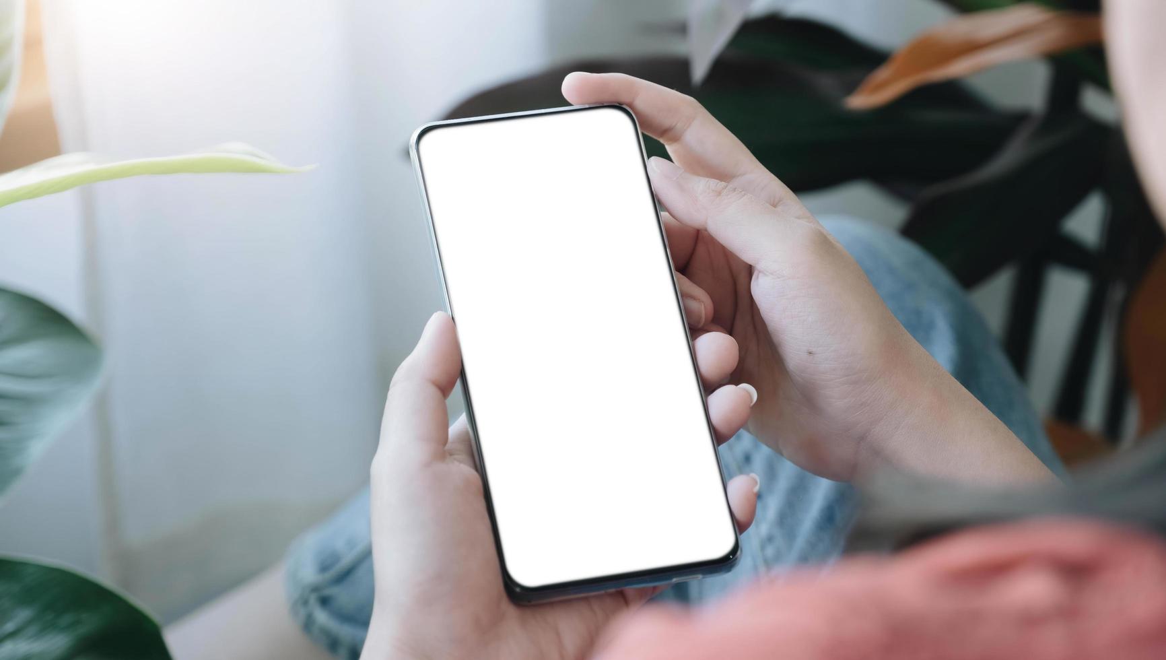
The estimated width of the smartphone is 7.3 centimetres.
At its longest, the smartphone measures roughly 15.3 centimetres.
